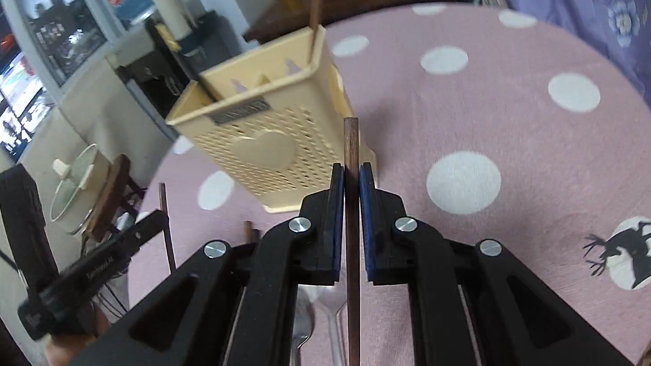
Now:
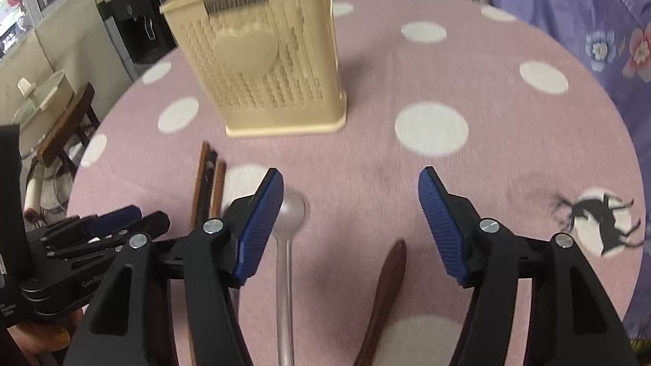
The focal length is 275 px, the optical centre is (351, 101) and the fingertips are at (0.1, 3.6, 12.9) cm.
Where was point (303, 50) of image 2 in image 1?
[319, 143]
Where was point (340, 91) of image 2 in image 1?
[367, 156]
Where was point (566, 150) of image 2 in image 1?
[601, 180]
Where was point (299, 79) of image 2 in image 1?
[323, 166]
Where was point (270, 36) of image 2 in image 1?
[283, 136]
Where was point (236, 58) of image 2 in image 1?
[256, 157]
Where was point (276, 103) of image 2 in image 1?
[307, 186]
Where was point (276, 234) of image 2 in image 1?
[326, 308]
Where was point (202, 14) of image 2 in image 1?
[210, 126]
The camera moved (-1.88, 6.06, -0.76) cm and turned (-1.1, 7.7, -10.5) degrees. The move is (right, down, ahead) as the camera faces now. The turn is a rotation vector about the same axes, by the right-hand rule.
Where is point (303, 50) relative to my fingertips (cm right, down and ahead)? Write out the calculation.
Same point in image 1: (319, 143)
Lens distortion: small
Corrected for the turn = (319, 143) rotated by (1.1, -7.7, 10.5) degrees = (274, 129)
Shift in y = 129 - 50 = 79 px
Pixels from centre = 129 - 101 = 28 px
Depth = (focal length * move down - pixels from centre * move ahead) / shift = (275 * 6.06 - 28 * (-0.76)) / 79 = (1666.5 - (-21.28)) / 79 = 1687.78 / 79 = 21.4 cm
Right of the camera = (x - centre x) * depth / focal length = (303 - 351) * 21.4 / 275 = -3.7 cm
Down from the camera = (y - centre y) * depth / focal length = (50 - 101) * 21.4 / 275 = -4.0 cm
From the fingertips = (right, down, depth) - fingertips = (-3.7, -4.0, 21.4) - (0.1, 3.6, 12.9) = (-3.8, -7.6, 8.5) cm
Between the fingers? no
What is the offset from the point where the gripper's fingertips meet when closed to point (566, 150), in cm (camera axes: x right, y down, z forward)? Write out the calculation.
Same point in image 1: (601, 180)
Lens distortion: too large to triangulate
Estimated depth: about 20.1 cm
Right of the camera: about 20.8 cm
Down from the camera: about 4.7 cm
From the fingertips = (right, down, depth) - fingertips = (20.8, 4.7, 20.1) - (0.1, 3.6, 12.9) = (20.7, 1.1, 7.2) cm
Between the fingers? no
